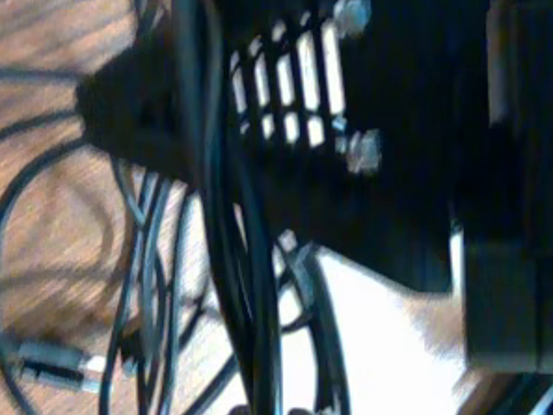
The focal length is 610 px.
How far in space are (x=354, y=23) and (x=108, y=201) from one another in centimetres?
17.3

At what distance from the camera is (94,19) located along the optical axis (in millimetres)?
233

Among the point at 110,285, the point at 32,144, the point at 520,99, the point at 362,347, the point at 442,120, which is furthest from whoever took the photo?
the point at 362,347

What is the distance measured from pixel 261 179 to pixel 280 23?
0.091 ft

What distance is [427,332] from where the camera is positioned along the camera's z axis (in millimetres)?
364

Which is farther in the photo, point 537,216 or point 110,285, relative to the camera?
point 110,285

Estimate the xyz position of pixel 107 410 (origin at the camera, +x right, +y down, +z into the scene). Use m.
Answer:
(-0.070, 0.084, 0.249)

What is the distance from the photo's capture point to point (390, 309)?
1.122 ft

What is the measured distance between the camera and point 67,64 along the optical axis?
229mm

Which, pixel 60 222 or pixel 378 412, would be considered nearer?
pixel 60 222

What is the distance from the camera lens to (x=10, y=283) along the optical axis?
0.23 m

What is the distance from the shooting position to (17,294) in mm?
228

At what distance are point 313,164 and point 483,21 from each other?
0.122 ft

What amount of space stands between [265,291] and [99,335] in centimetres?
17.7

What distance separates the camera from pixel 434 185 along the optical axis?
92 millimetres

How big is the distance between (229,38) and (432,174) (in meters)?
0.04

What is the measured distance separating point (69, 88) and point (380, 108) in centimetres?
16.9

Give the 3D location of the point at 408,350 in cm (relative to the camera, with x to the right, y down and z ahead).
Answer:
(7.9, 8.5, 35.6)

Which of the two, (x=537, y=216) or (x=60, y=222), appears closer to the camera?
(x=537, y=216)

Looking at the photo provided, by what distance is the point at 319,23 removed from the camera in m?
0.10

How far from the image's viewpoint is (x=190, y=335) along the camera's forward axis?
272 millimetres

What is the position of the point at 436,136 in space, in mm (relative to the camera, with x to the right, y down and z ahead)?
(24, -10, 90)

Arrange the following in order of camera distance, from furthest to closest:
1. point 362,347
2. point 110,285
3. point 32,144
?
point 362,347, point 110,285, point 32,144
